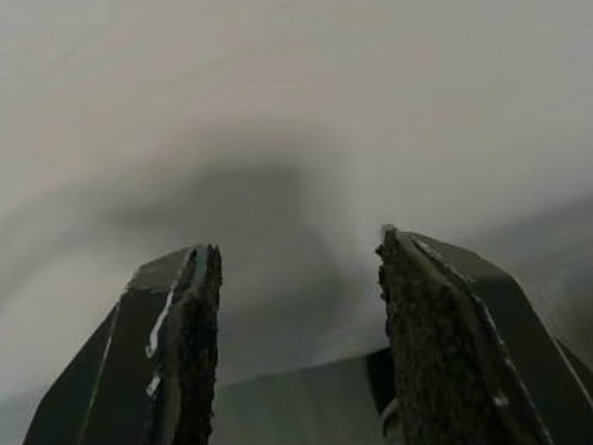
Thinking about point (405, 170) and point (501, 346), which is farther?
point (405, 170)

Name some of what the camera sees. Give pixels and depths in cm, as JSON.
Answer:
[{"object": "cream sheet", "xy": [204, 28], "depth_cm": 18.7}]

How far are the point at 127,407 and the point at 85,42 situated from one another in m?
0.152

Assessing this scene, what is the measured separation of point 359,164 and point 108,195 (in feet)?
0.248

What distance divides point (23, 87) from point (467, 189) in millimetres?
138

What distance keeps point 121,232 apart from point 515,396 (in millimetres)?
141

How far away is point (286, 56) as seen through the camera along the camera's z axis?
18.6 cm

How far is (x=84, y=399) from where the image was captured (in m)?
0.066

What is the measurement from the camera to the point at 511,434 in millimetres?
65

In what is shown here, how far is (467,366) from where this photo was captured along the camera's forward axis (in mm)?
73

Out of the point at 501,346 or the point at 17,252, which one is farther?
the point at 17,252

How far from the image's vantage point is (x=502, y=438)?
0.066 m

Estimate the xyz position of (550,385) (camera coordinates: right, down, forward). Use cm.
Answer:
(2.6, 1.7, 6.7)

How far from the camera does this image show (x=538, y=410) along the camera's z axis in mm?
64

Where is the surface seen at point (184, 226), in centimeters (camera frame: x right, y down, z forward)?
(-3.4, 0.2, 18.5)

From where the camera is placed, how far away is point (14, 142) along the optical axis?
187 millimetres

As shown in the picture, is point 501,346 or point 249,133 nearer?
point 501,346

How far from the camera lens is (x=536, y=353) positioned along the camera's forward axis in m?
0.070
